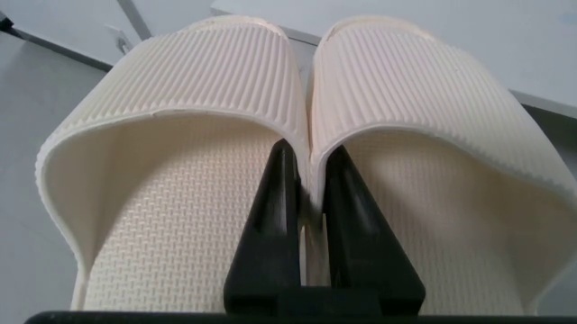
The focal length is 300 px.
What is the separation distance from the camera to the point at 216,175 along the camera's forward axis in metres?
0.195

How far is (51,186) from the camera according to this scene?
5.60 inches

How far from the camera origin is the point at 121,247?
6.38 inches

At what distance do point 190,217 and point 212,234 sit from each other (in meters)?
0.023

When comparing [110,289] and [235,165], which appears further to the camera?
[235,165]

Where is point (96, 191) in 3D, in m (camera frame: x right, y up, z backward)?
(-0.112, -0.018, -0.172)

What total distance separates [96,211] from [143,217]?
3.0cm

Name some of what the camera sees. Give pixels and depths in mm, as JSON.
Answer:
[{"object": "slippers", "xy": [180, 171], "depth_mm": 196}]

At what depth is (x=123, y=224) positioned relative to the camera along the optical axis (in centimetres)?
17.6

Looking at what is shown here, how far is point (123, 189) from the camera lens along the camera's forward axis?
7.12 inches

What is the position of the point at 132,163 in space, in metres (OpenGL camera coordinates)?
(-0.096, -0.001, -0.182)

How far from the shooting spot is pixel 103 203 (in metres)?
0.180

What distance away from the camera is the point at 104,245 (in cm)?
17.2

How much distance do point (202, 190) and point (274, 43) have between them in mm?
101

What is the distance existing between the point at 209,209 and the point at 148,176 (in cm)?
4.9

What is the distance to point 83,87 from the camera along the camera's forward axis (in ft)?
4.578
